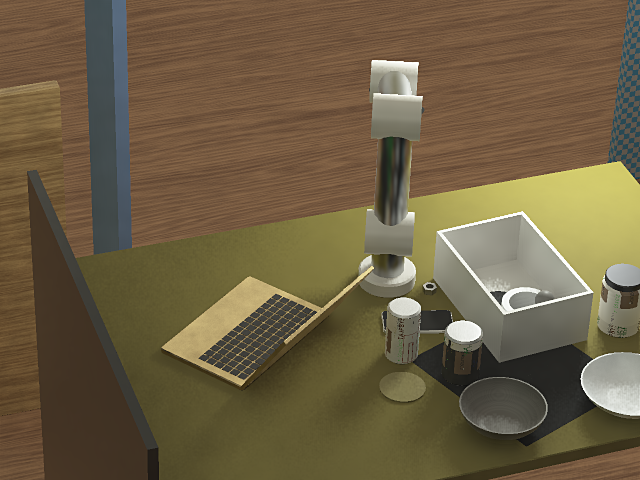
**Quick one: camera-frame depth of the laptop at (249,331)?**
4.36 m

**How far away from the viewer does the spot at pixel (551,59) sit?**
7.11 m

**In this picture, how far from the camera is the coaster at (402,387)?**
4.25 m

